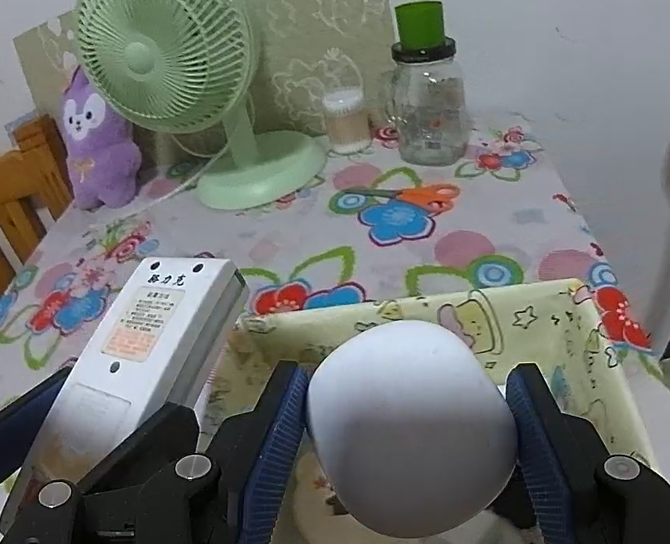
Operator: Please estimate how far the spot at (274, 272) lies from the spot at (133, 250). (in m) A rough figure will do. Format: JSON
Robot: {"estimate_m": 0.21}
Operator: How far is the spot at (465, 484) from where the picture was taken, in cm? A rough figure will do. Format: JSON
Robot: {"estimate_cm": 10}
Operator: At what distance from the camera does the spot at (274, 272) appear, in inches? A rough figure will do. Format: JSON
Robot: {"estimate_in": 18}
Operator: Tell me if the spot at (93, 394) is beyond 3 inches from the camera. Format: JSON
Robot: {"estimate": true}
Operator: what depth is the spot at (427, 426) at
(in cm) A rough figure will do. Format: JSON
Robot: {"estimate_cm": 10}
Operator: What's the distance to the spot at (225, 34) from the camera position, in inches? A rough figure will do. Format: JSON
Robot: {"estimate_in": 16}
